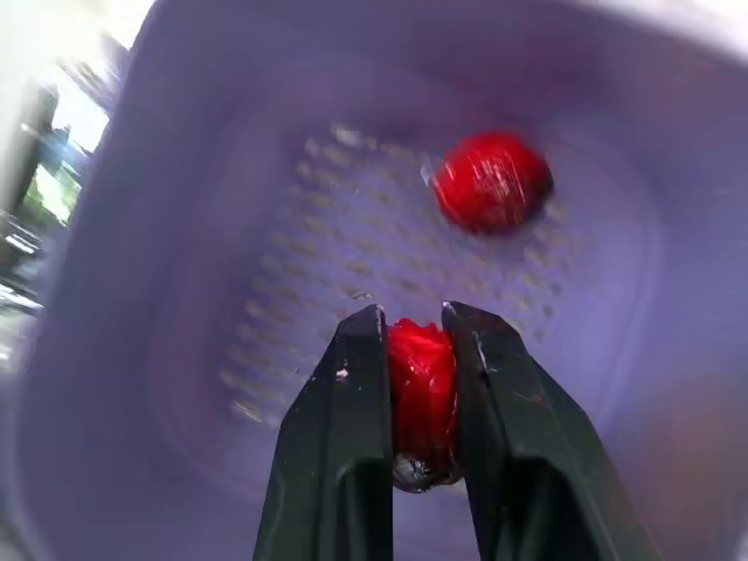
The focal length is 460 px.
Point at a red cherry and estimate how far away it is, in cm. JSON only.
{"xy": [492, 180], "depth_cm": 14.6}
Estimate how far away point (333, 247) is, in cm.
16.2
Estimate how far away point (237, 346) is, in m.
0.164
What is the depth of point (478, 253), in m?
0.159
